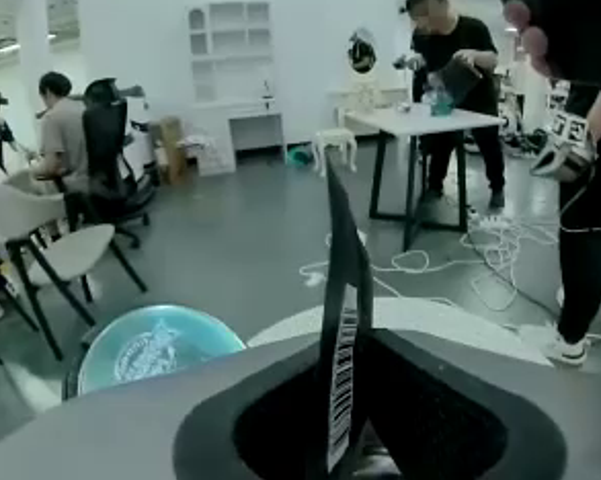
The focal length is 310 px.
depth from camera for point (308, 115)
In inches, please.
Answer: 162.8 inches
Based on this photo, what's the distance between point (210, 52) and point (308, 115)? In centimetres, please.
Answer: 156.6 centimetres
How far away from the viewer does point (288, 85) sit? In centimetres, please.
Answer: 387.1 centimetres
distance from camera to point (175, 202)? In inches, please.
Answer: 128.0 inches
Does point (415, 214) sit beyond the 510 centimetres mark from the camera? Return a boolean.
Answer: false
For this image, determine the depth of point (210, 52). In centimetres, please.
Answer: 345.8 centimetres
